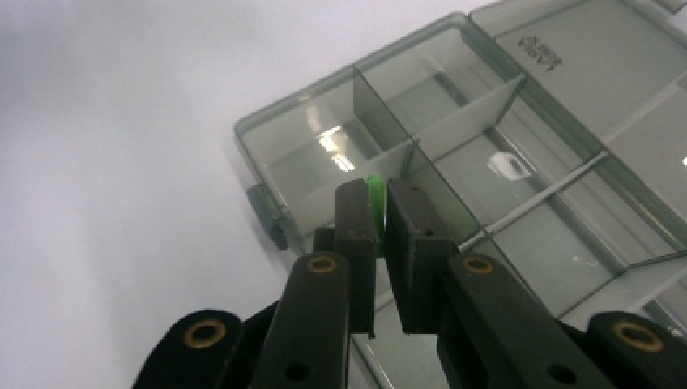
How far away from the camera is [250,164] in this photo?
0.151 m

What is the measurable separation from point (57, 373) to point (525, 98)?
0.836 feet

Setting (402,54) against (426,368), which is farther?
(402,54)

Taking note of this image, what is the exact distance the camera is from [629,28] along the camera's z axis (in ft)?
0.712

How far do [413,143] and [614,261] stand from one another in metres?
0.113

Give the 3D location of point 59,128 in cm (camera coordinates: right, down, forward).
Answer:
(-17.2, -3.9, 21.2)

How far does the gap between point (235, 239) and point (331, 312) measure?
0.133 m

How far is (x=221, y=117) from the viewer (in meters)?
0.209

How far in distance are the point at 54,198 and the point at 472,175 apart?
23.0 centimetres

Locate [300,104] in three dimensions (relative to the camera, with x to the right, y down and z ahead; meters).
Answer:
(-0.020, -0.042, 0.165)

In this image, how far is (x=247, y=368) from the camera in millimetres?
58

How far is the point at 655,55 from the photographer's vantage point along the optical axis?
209 mm

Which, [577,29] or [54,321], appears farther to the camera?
[577,29]

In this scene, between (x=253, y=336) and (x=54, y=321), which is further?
(x=54, y=321)

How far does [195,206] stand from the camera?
189 millimetres

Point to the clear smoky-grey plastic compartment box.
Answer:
(454, 154)

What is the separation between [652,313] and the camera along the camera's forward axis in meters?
0.156

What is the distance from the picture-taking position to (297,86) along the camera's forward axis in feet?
0.705
